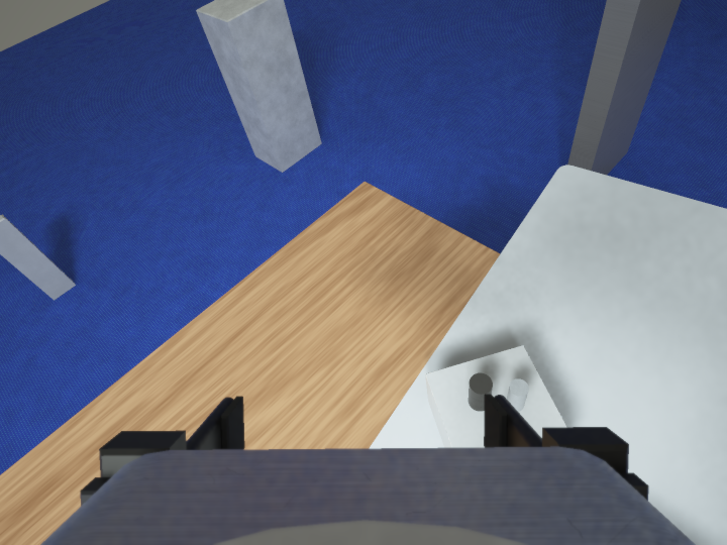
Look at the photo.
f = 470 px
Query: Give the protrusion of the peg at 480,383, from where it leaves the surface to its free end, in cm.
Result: 3.2
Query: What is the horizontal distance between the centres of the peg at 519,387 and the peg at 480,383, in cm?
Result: 2.7
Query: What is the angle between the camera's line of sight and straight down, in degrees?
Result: 39
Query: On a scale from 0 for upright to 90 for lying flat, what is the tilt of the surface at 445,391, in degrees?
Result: 90
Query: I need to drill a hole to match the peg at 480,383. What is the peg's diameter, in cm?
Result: 1.7
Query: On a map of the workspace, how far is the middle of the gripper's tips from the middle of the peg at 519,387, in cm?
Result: 12.4
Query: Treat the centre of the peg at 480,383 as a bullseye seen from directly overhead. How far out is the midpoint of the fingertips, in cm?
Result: 11.1
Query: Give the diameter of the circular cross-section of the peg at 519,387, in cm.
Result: 1.4
